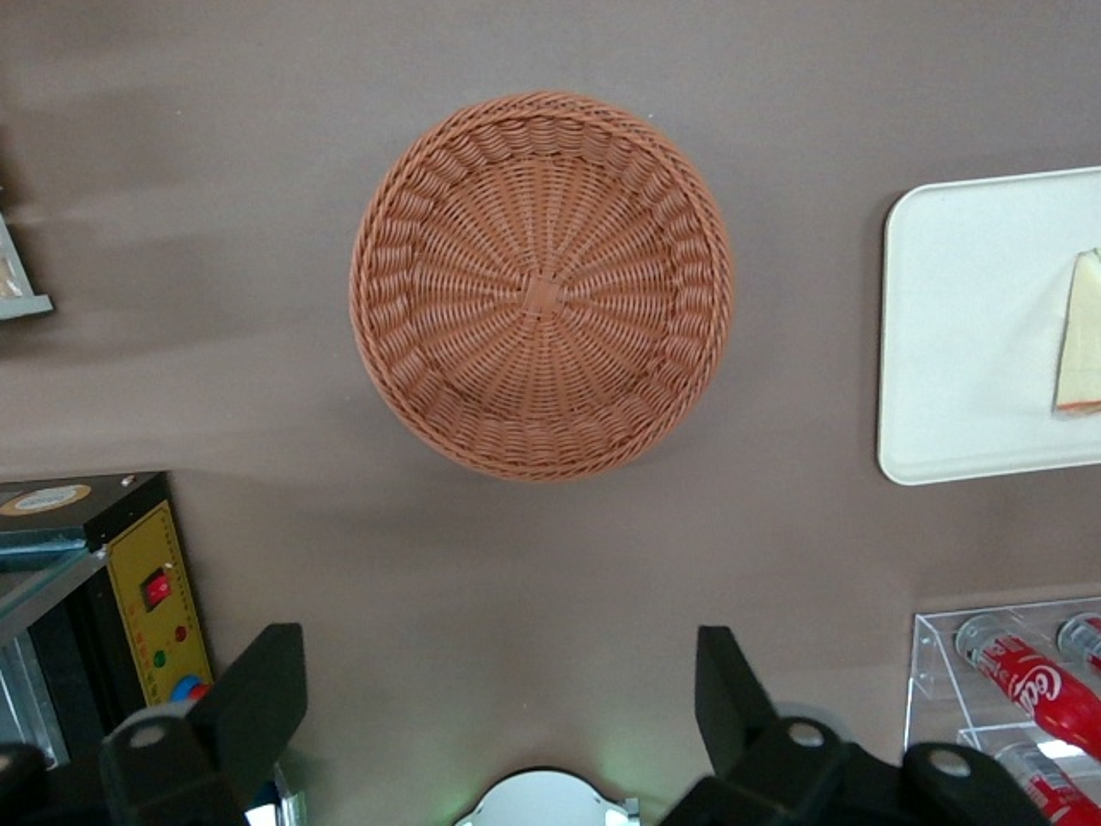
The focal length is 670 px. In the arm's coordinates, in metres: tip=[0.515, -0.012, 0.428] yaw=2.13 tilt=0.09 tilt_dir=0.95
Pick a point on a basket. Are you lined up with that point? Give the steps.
Basket: at (544, 271)
Where the gripper would land: (520, 363)
Error right in the picture ~ 0.020 m
Error up in the picture ~ 0.076 m
Picture right, in the arm's axes = (cos(yaw), sin(yaw)) = (cos(2.13), sin(2.13)) = (-0.531, 0.848)
Picture up, in the arm's axes = (-sin(yaw), cos(yaw)) = (-0.848, -0.531)
Move = error right * picture right + error up * picture up = 0.020 * (-0.531, 0.848) + 0.076 * (-0.848, -0.531) = (-0.075, -0.023) m
New position = tip + move = (0.515, -0.012) + (-0.075, -0.023) = (0.440, -0.035) m
Distance to move = sqrt((-0.075)**2 + (-0.023)**2) = 0.078 m
Lined up (within 0.02 m)? 0.078 >= 0.02, so no
